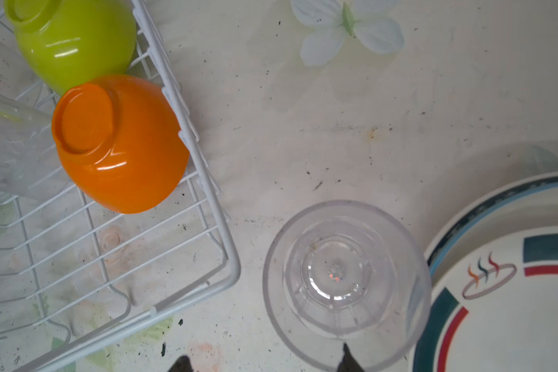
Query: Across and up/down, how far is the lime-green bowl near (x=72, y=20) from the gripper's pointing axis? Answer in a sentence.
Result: In the gripper's own frame, pointing the fingers straight at the lime-green bowl near (x=72, y=20) calls for a shift of 15.9cm to the left and 13.1cm up.
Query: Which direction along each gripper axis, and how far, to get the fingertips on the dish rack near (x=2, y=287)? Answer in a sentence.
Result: The TCP reaches the dish rack near (x=2, y=287) after a tool-frame translation of 30.7cm to the left, 11.5cm down and 18.3cm forward.
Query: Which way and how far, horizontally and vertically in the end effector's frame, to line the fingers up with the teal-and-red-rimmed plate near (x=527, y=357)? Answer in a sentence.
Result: The sideways and vertical offset from the gripper's axis to the teal-and-red-rimmed plate near (x=527, y=357) is 16.5cm to the right and 5.4cm down.
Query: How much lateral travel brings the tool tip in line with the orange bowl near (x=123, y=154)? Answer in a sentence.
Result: Centering the tool tip on the orange bowl near (x=123, y=154) calls for a sideways translation of 10.2cm to the left.
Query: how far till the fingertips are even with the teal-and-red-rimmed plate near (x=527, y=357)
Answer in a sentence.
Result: In the gripper's forward direction, the gap from the tips to the teal-and-red-rimmed plate near (x=527, y=357) measures 4.5cm.
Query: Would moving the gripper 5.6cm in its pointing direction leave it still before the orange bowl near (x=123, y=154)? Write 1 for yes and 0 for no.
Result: 1
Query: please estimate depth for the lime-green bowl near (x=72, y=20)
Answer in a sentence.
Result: In camera coordinates, the lime-green bowl near (x=72, y=20) has a depth of 22.0cm.
